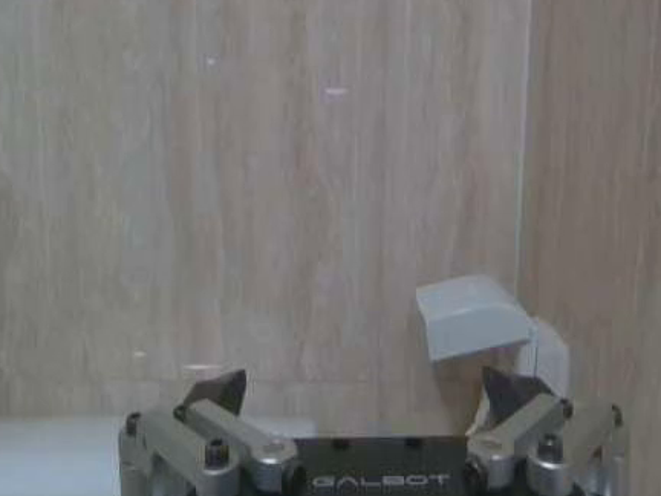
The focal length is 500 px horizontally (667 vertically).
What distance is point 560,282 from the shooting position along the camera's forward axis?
52.0 centimetres

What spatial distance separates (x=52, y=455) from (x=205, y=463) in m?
0.483

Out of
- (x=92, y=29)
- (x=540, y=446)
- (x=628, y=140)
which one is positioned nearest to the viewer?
(x=540, y=446)

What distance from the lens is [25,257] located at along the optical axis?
637mm

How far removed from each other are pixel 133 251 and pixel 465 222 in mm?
427

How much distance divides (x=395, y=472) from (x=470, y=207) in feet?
1.728

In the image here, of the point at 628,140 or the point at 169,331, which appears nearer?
the point at 628,140

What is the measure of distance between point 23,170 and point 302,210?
34.9cm

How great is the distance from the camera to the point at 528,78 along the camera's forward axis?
0.602 m

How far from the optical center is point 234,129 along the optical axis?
616 millimetres

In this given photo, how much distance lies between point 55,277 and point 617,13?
0.671 m

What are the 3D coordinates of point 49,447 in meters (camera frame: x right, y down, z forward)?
(-0.298, 0.159, 0.533)

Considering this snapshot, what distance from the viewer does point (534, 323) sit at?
20.24 inches

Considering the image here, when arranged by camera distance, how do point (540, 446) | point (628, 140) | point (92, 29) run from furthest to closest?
point (92, 29), point (628, 140), point (540, 446)

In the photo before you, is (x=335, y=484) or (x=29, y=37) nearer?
(x=335, y=484)

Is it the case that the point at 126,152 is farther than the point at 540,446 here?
Yes

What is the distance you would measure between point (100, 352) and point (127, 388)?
4.9 centimetres

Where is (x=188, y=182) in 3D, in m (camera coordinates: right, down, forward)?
(-0.178, -0.062, 0.625)

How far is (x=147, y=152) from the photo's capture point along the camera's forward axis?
2.033 ft

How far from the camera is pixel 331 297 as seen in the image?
0.646 meters

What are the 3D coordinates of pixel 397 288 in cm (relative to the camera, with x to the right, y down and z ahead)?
(8.7, 3.9, 64.4)

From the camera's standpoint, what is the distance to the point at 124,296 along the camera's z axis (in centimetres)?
64.6

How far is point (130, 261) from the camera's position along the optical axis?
2.098 ft
